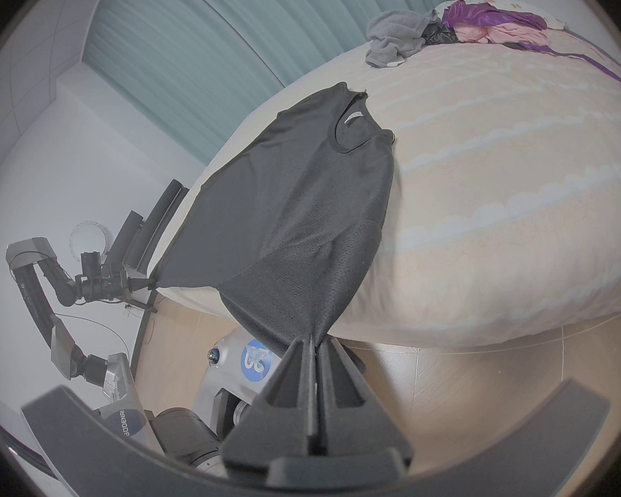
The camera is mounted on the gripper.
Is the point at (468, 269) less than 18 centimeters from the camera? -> yes
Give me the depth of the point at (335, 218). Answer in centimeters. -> Estimated at 16.3 centimeters.
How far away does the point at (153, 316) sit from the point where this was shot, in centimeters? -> About 169.8 centimeters from the camera.
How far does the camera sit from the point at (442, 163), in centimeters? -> The point at (442, 163) sits about 12.8 centimeters away.
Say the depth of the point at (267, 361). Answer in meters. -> That's 0.325 meters.
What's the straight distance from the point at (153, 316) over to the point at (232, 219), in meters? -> Best guess: 2.395 meters.
